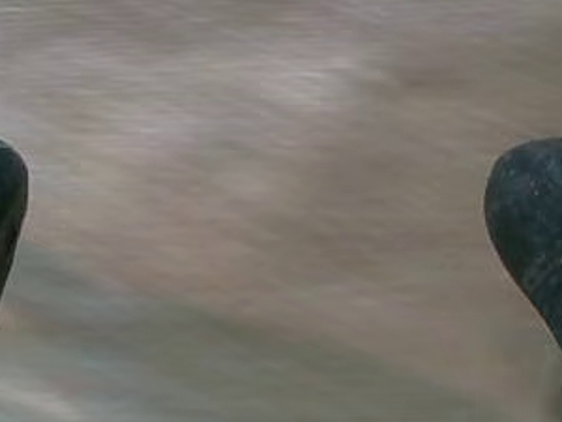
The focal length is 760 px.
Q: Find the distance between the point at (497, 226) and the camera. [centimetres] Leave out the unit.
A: 10
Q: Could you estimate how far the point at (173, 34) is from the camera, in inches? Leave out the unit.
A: 6
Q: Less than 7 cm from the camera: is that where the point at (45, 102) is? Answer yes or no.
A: no
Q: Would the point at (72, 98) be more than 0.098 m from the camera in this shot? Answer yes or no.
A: yes
